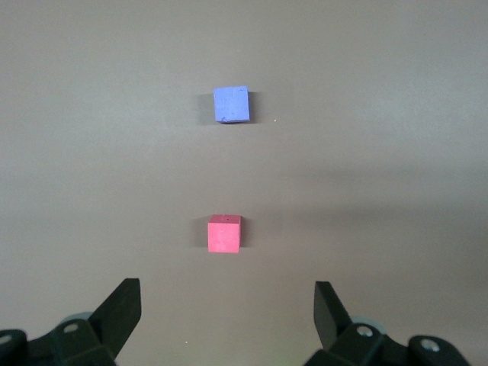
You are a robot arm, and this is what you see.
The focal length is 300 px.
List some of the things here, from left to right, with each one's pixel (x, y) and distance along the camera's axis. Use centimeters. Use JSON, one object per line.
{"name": "pink cube", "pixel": [223, 230], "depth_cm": 56.4}
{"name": "blue cube", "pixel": [231, 104], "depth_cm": 52.6}

